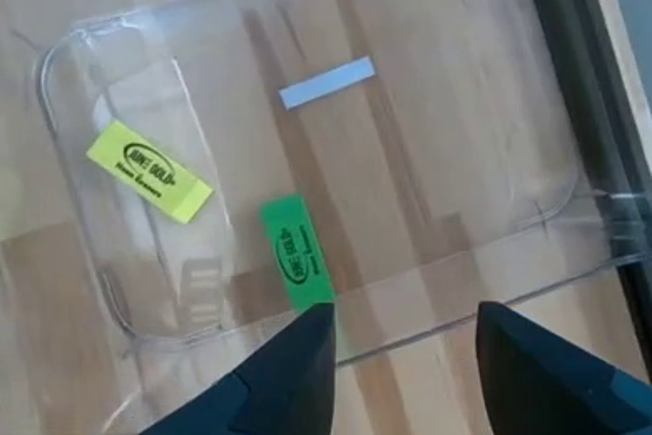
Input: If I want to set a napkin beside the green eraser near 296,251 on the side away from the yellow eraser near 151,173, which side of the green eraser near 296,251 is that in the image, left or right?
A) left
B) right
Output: B
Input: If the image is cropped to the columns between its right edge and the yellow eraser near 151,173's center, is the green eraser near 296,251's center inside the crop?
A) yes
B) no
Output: A
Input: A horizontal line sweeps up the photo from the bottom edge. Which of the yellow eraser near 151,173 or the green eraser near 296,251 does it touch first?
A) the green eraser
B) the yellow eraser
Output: A
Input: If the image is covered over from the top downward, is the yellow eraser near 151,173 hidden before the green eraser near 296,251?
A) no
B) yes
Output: B
